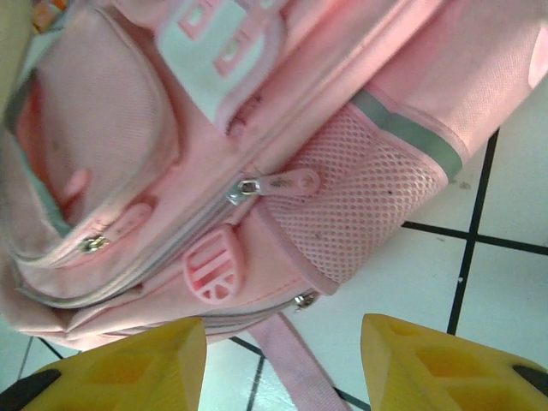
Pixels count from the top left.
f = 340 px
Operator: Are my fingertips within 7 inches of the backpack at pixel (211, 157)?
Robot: yes
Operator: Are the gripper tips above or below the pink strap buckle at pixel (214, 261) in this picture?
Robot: below
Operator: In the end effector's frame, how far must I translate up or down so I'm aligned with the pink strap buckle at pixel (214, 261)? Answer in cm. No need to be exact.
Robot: down by 3 centimeters
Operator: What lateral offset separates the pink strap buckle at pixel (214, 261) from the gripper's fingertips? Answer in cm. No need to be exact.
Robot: left by 3 centimeters
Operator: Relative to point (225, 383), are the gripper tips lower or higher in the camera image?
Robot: higher
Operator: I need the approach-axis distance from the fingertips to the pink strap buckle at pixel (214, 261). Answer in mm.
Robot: 79 millimeters
